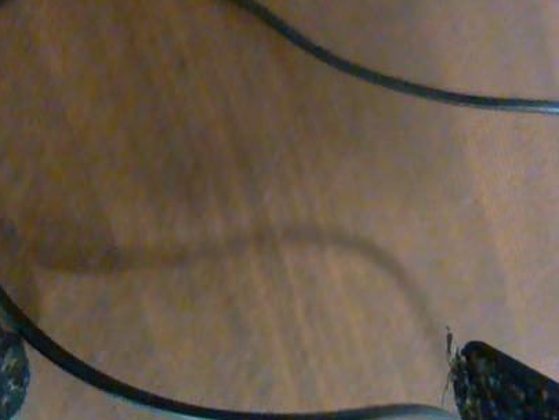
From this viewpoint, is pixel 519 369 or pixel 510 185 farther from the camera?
pixel 510 185

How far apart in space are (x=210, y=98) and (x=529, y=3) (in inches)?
6.54

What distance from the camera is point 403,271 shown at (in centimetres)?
16.1

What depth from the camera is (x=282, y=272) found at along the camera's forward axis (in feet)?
0.454

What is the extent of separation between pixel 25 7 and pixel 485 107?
167 mm

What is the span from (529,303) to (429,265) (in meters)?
0.060

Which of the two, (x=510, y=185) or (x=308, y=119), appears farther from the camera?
(x=510, y=185)

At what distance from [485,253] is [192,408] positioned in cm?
12.7

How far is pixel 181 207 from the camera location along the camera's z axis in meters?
0.124

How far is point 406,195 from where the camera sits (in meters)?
0.164

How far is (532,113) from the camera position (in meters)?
0.203

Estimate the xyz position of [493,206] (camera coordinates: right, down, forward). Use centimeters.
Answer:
(8.7, -0.1, 18.7)

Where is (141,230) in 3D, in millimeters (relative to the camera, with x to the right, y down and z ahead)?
(-37, 5, 119)

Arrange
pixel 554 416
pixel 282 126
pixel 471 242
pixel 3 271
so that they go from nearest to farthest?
pixel 554 416
pixel 3 271
pixel 282 126
pixel 471 242

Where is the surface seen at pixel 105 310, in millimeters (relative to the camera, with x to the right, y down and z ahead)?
(-45, 26, 114)

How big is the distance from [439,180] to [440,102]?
0.030 metres

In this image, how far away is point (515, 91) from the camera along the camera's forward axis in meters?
0.198

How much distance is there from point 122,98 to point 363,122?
0.081 meters

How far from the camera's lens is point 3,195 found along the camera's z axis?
0.103 meters

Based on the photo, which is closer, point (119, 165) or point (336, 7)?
point (119, 165)

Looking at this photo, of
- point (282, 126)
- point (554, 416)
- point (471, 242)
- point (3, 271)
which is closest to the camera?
point (554, 416)

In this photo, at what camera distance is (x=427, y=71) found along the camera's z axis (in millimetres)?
172

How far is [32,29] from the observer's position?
4.21 inches
